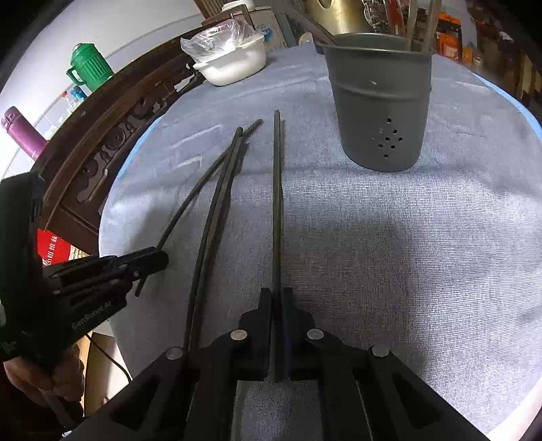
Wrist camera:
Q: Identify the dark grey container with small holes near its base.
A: It is a utensil holder.
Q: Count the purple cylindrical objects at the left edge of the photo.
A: There is one purple cylindrical object.
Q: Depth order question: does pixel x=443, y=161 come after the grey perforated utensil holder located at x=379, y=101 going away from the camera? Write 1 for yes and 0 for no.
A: 1
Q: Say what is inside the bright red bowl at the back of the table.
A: The bowl is white; it holds a plastic bag.
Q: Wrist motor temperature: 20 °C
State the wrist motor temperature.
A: The wrist motor temperature is 20 °C.
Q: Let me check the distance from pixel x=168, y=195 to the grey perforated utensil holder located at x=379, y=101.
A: approximately 22.7 cm
